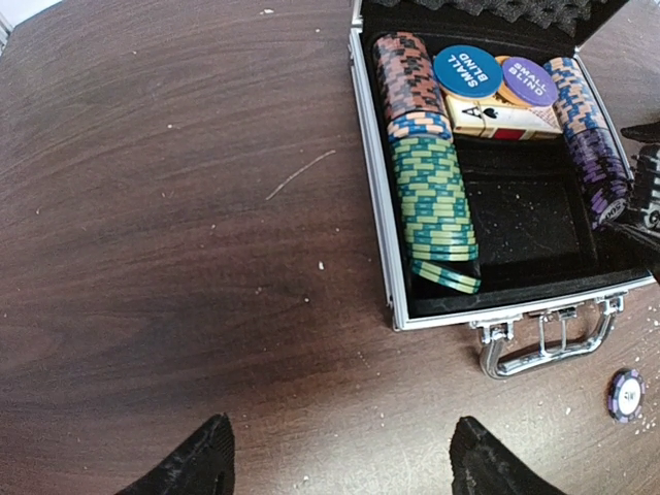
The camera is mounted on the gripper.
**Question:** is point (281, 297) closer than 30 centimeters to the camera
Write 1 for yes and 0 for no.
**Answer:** 1

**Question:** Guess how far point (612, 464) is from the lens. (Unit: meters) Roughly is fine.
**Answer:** Depth: 0.18 meters.

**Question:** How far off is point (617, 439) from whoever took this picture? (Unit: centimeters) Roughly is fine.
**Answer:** Around 18 centimeters.

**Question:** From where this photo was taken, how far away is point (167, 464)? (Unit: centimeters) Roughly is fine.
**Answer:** I'd estimate 6 centimeters.

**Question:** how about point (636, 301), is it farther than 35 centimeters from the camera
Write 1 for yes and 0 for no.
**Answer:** 0

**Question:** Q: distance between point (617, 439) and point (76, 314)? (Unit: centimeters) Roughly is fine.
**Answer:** My estimate is 40 centimeters.

